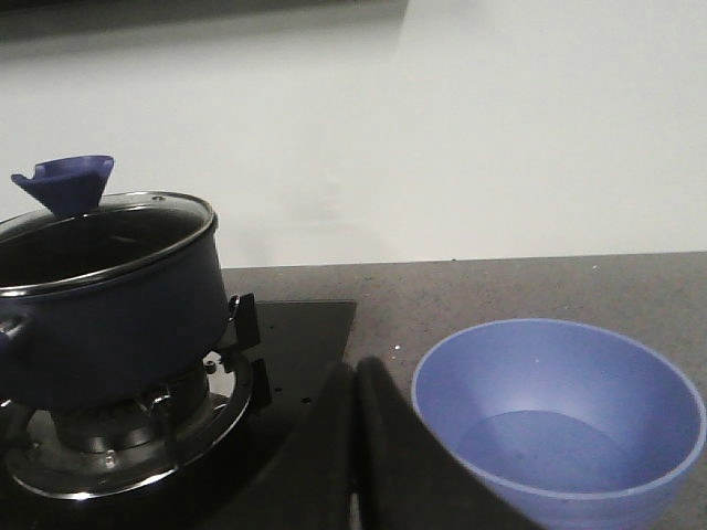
**Tell me the distance from the viewpoint to point (176, 142). (Unit: cm)**
60.3 cm

**Point (397, 493) and point (411, 64): which of them is farther from the lens?**
Point (411, 64)

**Which is the more faraway one, point (256, 364) or point (223, 114)?**
Point (223, 114)

**What is the distance between the camera and point (544, 243) in cm?**
62.0 cm

**Give me the range from the camera to point (55, 83). (Unit: cm)**
58.7 cm

